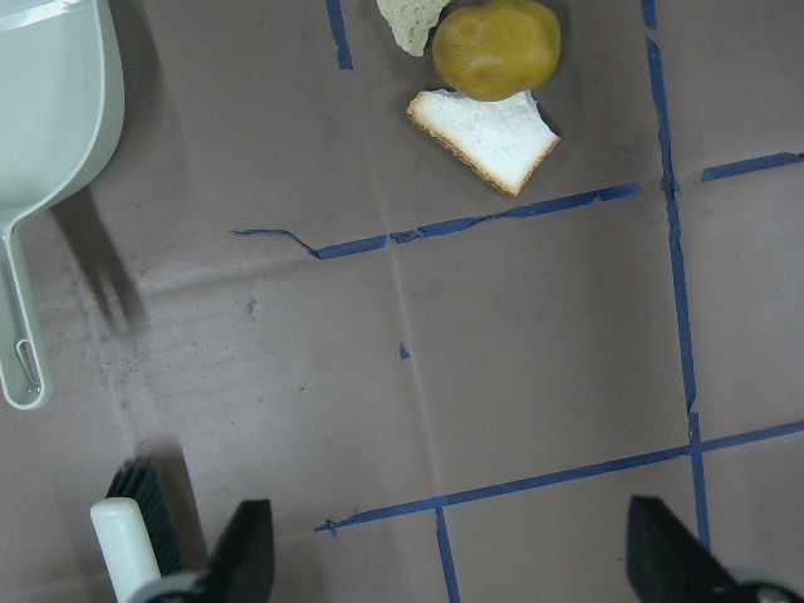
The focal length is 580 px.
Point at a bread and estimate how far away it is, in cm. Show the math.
Location: (500, 138)
Endpoints: (453, 92), (540, 163)
Span in the image = √((540 - 453)² + (163 - 92)²) = 112 px
Physical span ≈ 8.6 cm
Distance = focal length · physical span / span in the image = 580 · 8.6 / 112 = 44.5 cm
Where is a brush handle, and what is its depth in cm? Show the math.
Location: (130, 558)
Endpoints: (103, 555), (149, 540)
Span in the image = √((149 - 103)² + (555 - 540)²) = 48 px
Physical span ≈ 3.6 cm
Distance = focal length · physical span / span in the image = 580 · 3.6 / 48 = 43.5 cm
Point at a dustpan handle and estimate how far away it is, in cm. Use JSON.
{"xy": [27, 373], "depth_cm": 41.1}
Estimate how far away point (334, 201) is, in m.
0.470
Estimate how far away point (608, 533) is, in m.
0.538
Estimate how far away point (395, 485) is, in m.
0.520
